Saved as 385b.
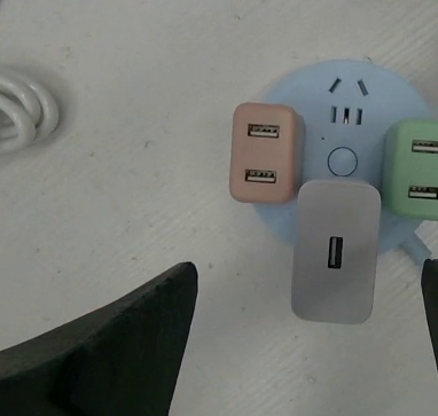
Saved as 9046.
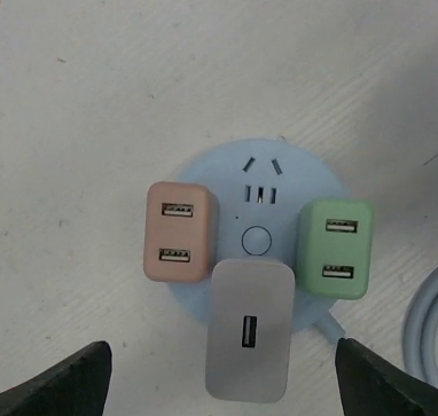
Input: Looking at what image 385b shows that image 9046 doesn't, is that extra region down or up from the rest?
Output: Down
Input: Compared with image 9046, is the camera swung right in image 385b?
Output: No
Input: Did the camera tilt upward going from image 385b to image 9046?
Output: Yes
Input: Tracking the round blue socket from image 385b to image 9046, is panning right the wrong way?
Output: Yes
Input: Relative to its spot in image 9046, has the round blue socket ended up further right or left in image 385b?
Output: Right
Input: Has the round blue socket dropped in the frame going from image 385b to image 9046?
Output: Yes
